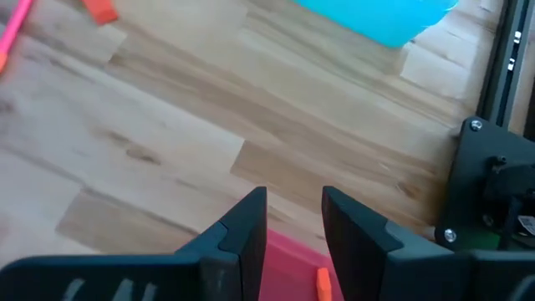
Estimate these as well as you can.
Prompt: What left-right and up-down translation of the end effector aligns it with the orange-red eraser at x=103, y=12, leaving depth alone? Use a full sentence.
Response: Before approaching the orange-red eraser at x=103, y=12, the arm must first move 17.1cm left and 9.0cm up.

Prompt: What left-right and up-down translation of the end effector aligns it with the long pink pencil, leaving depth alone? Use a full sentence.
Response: Before approaching the long pink pencil, the arm must first move 24.3cm left and 6.6cm up.

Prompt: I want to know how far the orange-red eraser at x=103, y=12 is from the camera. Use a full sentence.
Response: In camera coordinates, the orange-red eraser at x=103, y=12 has a depth of 25.2cm.

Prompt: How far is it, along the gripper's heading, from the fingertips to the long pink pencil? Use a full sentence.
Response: Along the tool axis, the long pink pencil sits beyond the tool tip by 15.9cm.

